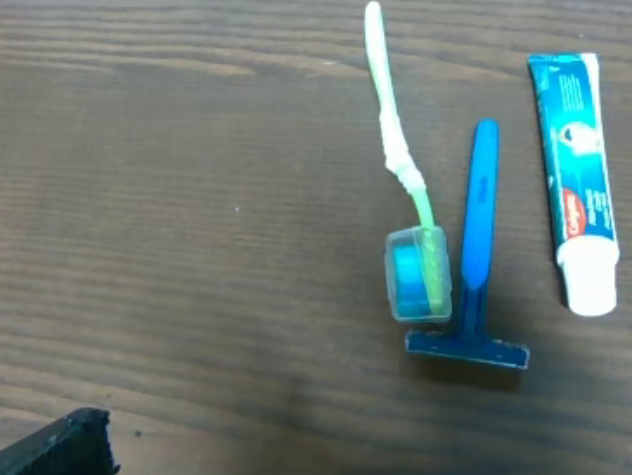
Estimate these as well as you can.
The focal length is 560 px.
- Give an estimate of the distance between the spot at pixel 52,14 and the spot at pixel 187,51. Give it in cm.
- 9.8 cm.
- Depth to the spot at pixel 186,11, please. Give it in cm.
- 33.1 cm.
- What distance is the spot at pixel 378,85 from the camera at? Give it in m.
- 0.277 m.
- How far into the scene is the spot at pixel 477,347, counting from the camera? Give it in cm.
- 19.0 cm.
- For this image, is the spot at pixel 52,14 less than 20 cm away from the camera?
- Nope.
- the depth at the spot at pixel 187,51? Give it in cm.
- 31.1 cm.
